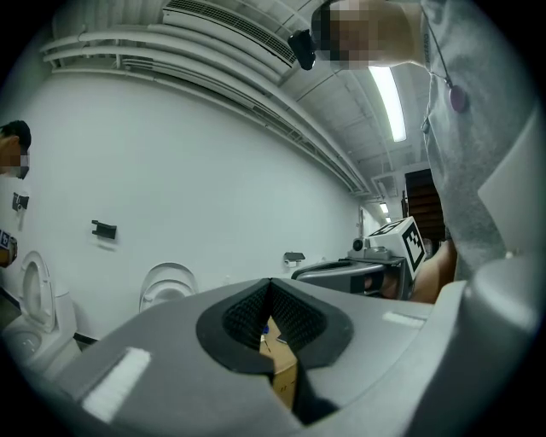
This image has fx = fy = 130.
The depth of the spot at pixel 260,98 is 0.995 m.
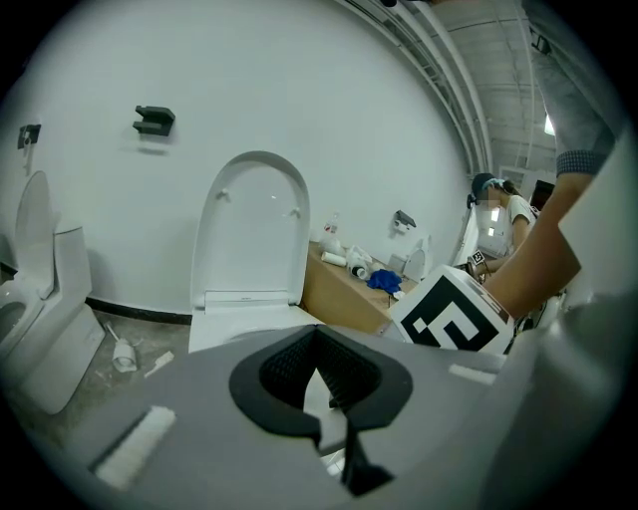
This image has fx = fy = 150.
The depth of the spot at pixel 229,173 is 0.385 m.
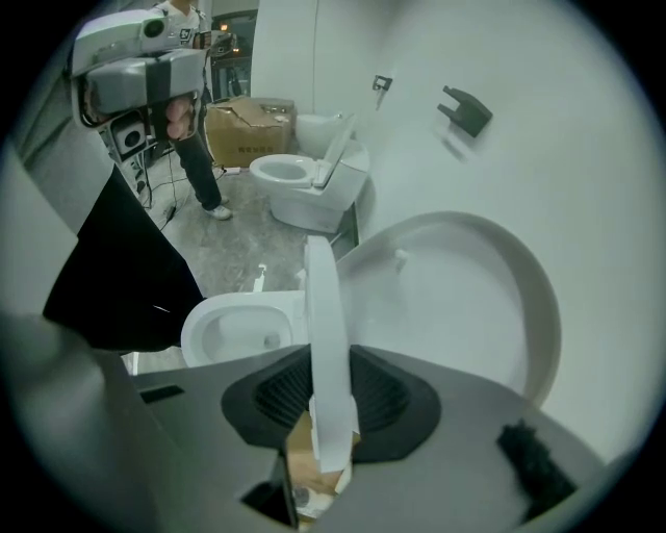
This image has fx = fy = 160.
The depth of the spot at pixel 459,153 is 0.355 m.
